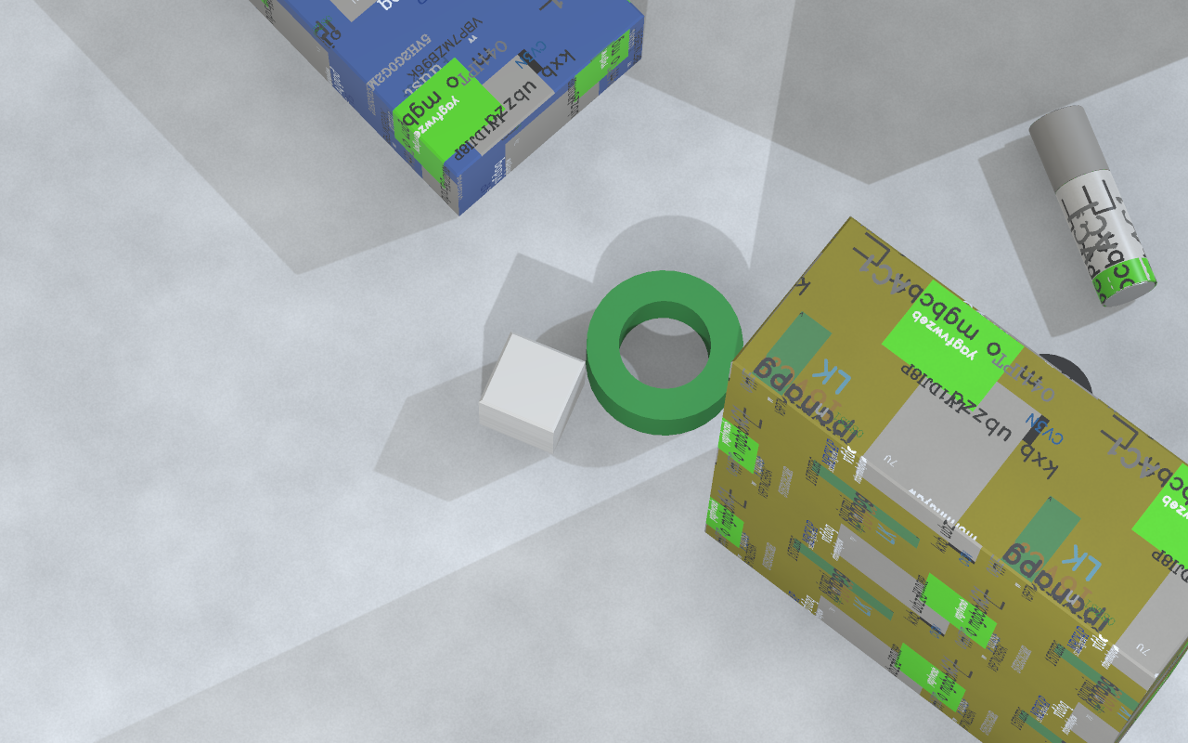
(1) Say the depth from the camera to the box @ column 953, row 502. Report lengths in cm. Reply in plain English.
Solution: Depth: 118 centimetres.
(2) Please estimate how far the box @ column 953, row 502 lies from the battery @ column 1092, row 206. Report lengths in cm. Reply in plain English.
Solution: About 25 centimetres.
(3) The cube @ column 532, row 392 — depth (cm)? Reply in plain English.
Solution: I'd estimate 136 centimetres.
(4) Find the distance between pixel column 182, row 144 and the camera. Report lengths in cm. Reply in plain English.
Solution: Around 142 centimetres.
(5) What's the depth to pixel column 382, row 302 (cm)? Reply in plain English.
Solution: 140 centimetres.
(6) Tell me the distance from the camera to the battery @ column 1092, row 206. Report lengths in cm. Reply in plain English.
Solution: The battery @ column 1092, row 206 sits about 139 centimetres away.
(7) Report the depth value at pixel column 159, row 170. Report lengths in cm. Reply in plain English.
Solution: The depth is 142 centimetres.
